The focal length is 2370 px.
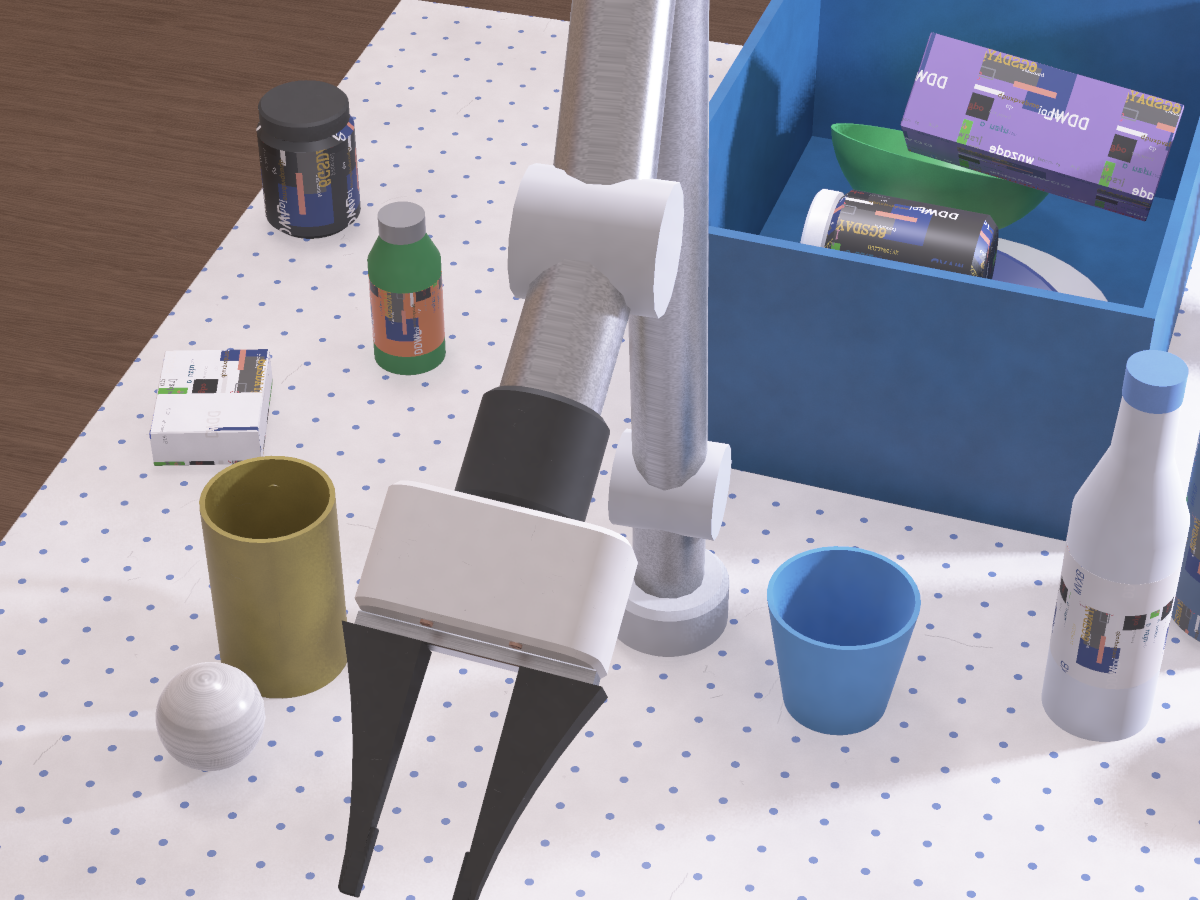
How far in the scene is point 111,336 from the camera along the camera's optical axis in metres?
2.726

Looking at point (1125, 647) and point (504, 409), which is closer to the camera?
point (504, 409)

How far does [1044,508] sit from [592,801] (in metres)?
0.343

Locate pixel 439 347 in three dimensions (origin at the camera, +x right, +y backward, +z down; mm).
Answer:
(-105, -1544, -67)

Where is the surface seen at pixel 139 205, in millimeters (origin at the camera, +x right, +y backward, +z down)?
(-572, -2940, -303)

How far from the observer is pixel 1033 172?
149.7 centimetres

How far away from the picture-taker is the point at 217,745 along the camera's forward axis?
1236 mm

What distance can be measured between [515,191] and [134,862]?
2.170 ft

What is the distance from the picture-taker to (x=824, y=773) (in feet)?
4.159

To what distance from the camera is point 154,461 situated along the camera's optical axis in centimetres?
146.8

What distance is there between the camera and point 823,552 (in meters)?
1.294

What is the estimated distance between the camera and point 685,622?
1.317 meters

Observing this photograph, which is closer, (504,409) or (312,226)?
(504,409)

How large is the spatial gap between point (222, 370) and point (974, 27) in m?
0.586

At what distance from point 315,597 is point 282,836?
130mm

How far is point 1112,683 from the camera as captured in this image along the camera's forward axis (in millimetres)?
1258

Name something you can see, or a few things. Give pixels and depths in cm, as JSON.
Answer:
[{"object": "mug", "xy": [276, 578], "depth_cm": 125.7}, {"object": "bottle", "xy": [1121, 564], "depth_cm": 120.7}]
